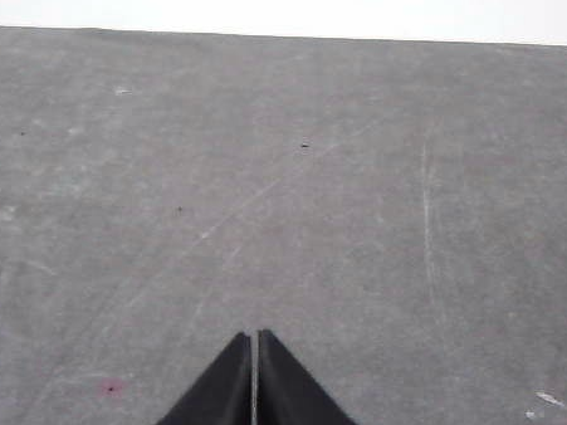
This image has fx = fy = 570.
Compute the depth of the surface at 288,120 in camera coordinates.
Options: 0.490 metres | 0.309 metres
0.490 metres
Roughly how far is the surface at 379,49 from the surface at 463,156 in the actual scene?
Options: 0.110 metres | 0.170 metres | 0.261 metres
0.261 metres
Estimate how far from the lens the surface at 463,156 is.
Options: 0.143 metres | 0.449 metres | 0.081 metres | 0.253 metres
0.449 metres
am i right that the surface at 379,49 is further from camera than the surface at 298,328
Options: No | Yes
Yes
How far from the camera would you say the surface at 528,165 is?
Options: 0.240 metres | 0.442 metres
0.442 metres
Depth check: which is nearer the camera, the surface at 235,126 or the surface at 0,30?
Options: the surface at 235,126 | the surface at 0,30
the surface at 235,126
